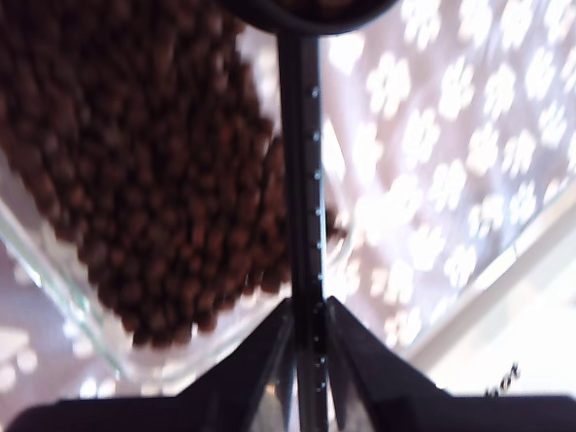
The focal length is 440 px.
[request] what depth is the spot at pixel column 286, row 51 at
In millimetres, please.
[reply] Roughly 93 millimetres.
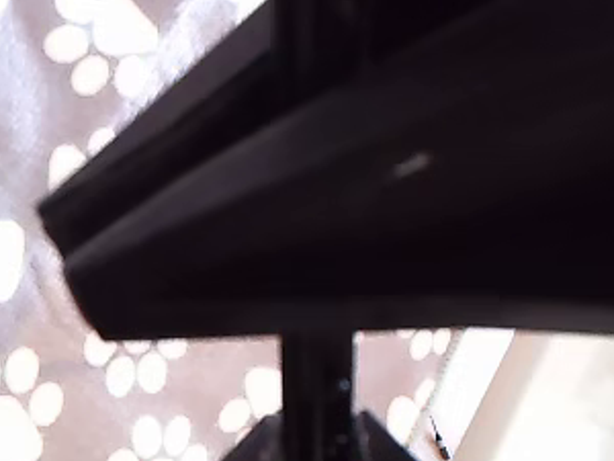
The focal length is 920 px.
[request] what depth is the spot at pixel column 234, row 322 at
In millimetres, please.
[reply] Roughly 92 millimetres.
